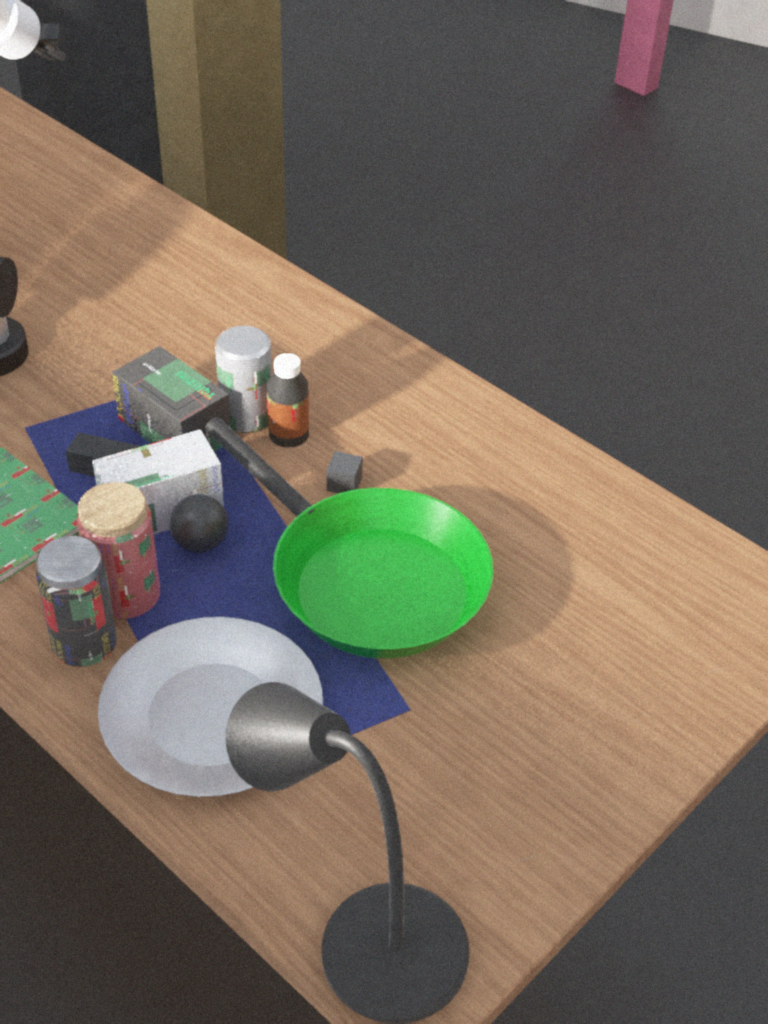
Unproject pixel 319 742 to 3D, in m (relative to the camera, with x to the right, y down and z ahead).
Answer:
(-0.051, 0.183, 1.118)

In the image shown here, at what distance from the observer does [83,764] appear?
1398mm

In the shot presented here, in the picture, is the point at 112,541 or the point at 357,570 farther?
the point at 357,570

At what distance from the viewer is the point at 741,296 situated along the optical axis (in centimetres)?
318.7

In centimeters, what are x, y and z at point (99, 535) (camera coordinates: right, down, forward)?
(-29.0, 2.4, 143.8)

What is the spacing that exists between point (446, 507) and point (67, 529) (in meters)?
0.43

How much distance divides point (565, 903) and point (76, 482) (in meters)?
0.76

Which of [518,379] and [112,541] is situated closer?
[112,541]

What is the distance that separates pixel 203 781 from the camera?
1.37 metres

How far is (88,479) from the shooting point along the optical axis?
5.523ft

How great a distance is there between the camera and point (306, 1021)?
6.407ft

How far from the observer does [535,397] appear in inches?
114.79

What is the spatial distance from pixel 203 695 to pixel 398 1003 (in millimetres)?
391

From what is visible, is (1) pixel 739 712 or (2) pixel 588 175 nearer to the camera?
(1) pixel 739 712

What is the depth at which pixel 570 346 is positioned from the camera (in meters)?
3.04

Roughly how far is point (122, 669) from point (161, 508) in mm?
220

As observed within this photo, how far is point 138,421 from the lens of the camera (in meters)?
1.72
